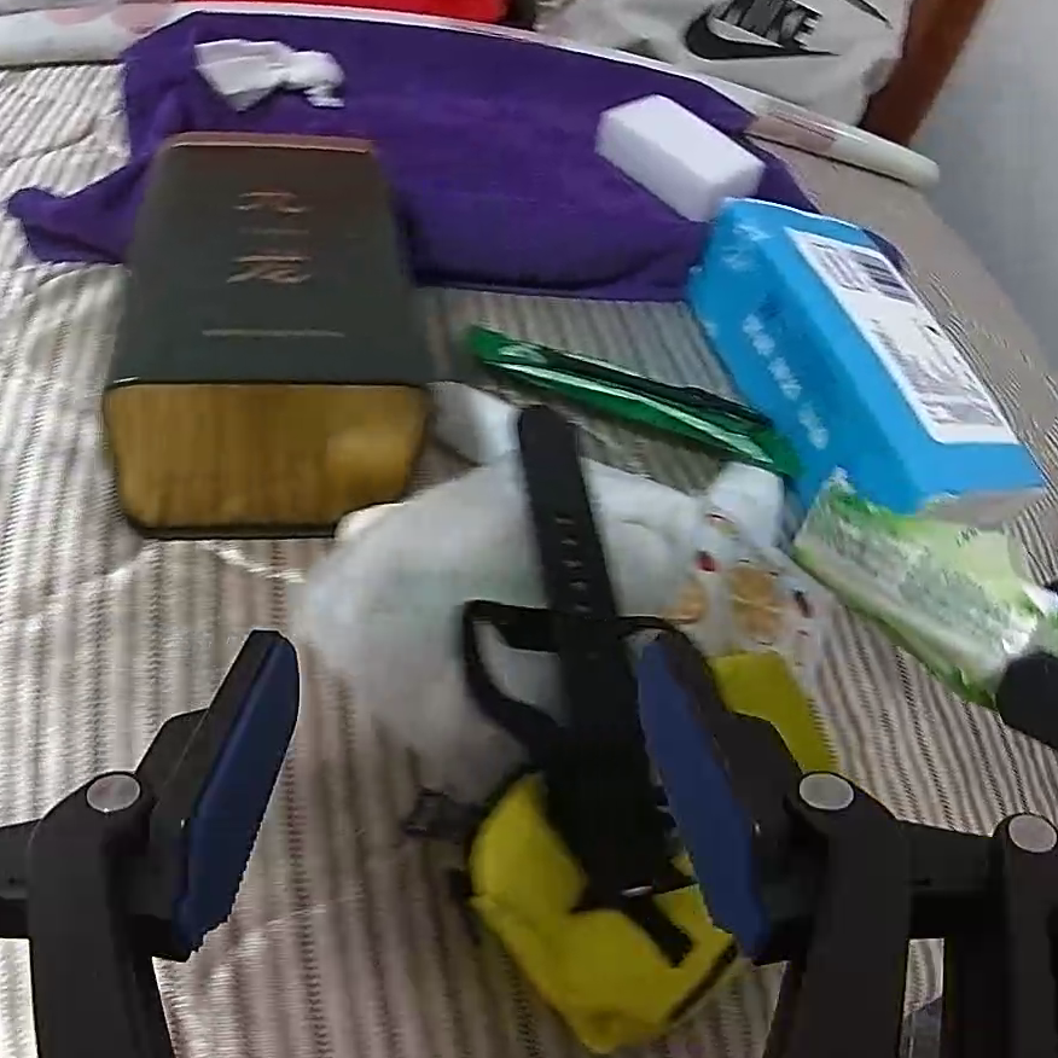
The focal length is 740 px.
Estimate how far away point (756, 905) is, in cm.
6.3
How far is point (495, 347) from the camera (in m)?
0.270
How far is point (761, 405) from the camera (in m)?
0.279
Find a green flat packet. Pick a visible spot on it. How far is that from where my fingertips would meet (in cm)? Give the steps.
Where the fingertips would meet: pixel (468, 649), depth ≈ 13.1 cm
Green flat packet: pixel (603, 382), depth ≈ 26.2 cm
Forward = object depth - fingertip depth = 26.2 - 13.1 = 13.1 cm
Right of the fingertips ≈ 4.8 cm
Down from the fingertips ≈ -6.1 cm
Straight-line distance = √(forward² + right² + down²) = √(13.1² + 4.8² + (-6.1)²) = 15.2 cm
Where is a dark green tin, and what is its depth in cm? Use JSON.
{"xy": [265, 321], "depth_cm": 16.8}
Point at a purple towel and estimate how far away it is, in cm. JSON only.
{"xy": [482, 164], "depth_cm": 35.5}
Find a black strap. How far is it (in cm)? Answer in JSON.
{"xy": [579, 587], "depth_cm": 18.1}
